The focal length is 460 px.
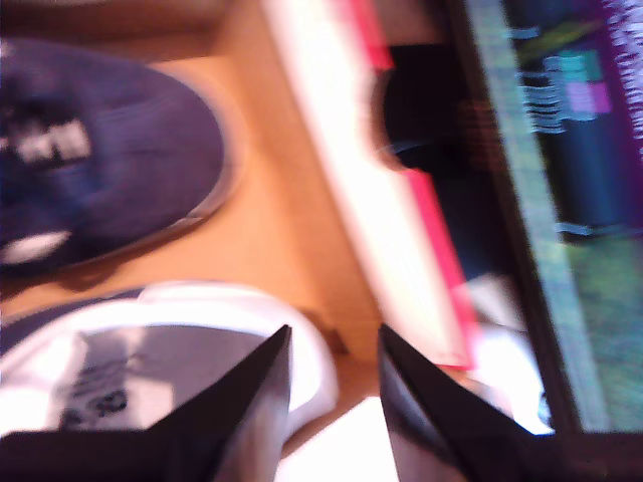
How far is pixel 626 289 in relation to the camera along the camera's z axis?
0.577 feet

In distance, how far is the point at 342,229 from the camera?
217 mm

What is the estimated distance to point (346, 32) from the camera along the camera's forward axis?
0.176 meters

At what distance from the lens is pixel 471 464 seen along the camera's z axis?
68 millimetres

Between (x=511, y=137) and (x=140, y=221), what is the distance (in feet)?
0.521

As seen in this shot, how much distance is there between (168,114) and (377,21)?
95 mm

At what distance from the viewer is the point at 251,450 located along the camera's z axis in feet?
0.291

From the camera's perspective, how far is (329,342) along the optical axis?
0.274 meters

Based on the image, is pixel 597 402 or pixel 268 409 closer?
pixel 268 409

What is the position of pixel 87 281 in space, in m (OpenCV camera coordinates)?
(-0.110, 0.019, 0.212)

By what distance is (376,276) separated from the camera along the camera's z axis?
200 millimetres

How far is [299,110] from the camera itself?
8.24 inches

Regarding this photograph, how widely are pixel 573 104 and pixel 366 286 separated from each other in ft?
0.367

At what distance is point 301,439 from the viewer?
0.175 metres

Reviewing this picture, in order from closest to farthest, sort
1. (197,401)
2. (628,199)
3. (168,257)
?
(197,401) → (628,199) → (168,257)

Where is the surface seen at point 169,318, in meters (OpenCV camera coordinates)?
(-0.058, 0.028, 0.167)

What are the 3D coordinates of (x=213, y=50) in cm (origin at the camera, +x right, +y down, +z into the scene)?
(-6.3, -10.5, 25.4)

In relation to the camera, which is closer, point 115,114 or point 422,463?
point 422,463

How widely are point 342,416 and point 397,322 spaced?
44 millimetres

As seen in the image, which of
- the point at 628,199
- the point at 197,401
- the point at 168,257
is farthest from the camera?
the point at 168,257

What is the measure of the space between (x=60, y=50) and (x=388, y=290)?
0.158 m

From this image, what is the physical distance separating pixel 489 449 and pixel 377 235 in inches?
5.29
